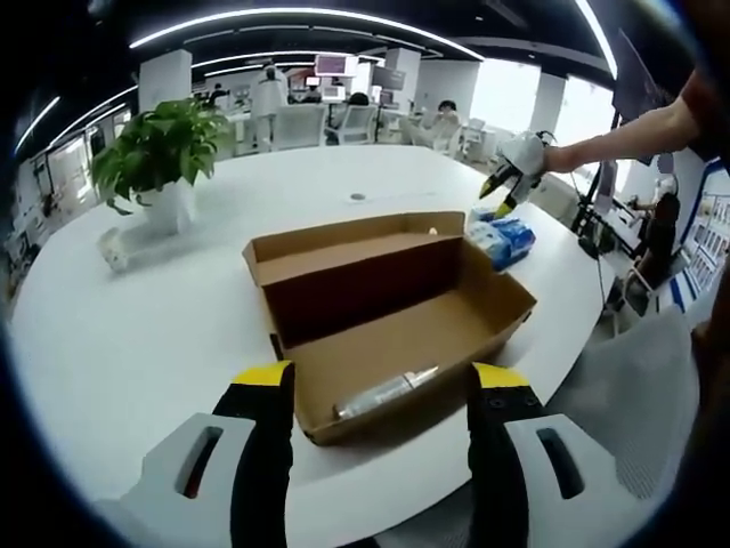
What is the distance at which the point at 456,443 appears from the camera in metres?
0.20

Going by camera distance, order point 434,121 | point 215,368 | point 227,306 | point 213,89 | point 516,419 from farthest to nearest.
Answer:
point 213,89
point 434,121
point 227,306
point 215,368
point 516,419

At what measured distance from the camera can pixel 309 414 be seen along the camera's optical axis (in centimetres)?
21.3

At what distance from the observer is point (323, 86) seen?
2.82 m

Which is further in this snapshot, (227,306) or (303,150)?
(303,150)

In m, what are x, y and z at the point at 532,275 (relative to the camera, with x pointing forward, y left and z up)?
(0.443, -0.338, -0.022)

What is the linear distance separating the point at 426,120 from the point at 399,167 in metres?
2.75

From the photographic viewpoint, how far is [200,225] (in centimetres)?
45.4

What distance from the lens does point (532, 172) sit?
35.0cm

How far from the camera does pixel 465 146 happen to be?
13.026 feet

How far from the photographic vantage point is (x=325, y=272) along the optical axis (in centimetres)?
26.1

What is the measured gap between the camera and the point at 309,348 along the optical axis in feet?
0.90

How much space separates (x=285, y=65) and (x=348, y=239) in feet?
20.83

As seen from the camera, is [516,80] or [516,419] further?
[516,80]

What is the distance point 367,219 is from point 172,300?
0.38 metres

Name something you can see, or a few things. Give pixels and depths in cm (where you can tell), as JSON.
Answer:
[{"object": "brown cardboard shoe box", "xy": [432, 331], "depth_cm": 31.4}, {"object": "blue packs", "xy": [502, 240], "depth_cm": 40.7}, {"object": "silvery tube", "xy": [387, 393]}, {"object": "potted plant", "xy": [160, 147]}, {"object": "round table", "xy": [137, 343]}]

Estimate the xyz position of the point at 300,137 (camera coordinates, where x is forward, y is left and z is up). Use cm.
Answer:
(190.4, 67.3, 115.4)

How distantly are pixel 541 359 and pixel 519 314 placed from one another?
9.6 cm
